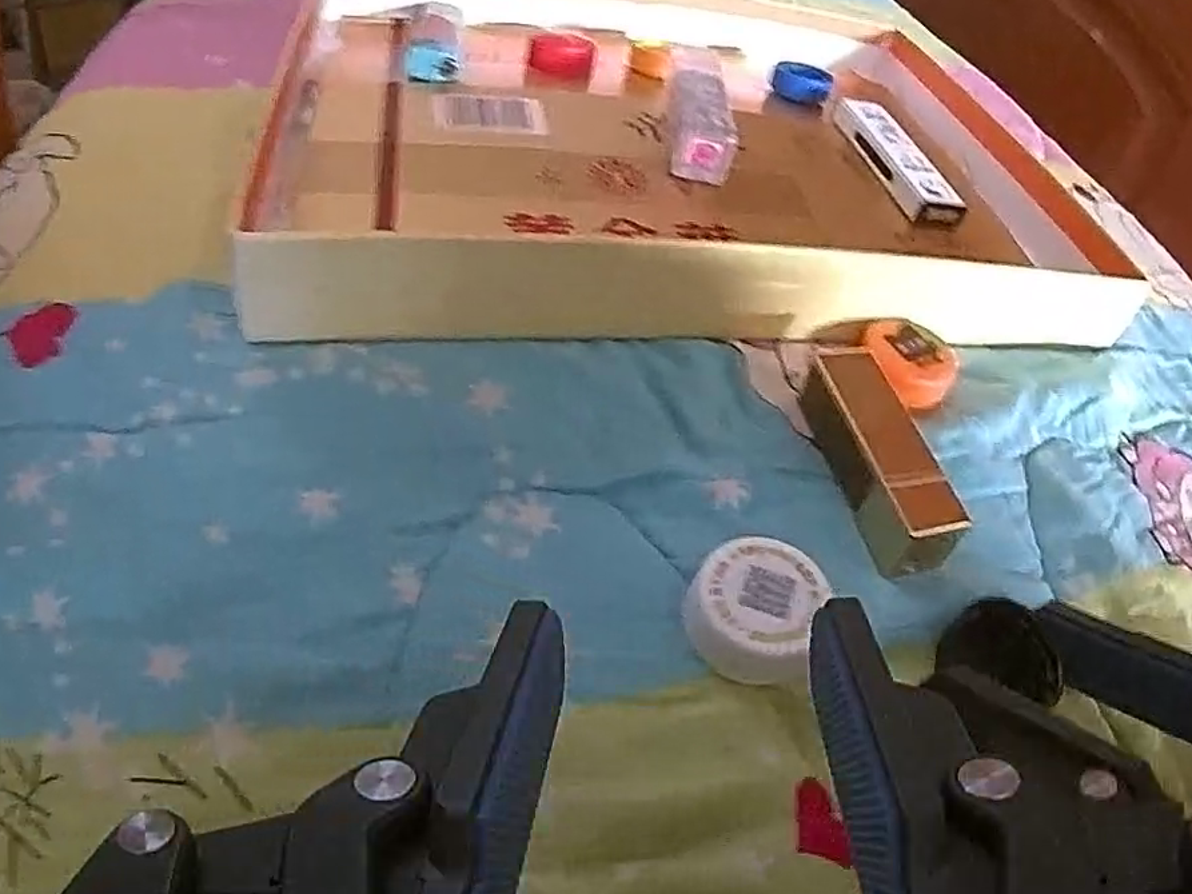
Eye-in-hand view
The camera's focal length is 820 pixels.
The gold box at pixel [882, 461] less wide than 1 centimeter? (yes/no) no
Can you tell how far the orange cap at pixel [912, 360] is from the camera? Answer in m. About 0.230 meters from the camera.
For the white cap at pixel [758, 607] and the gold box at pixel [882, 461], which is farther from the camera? That would be the gold box.
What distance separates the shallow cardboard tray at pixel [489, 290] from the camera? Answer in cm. I'd say 19.6 centimeters.
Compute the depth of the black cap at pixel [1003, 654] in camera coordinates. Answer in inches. Around 6.5 inches.
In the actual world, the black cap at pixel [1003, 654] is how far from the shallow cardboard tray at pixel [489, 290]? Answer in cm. About 14.8 centimeters, straight-line.
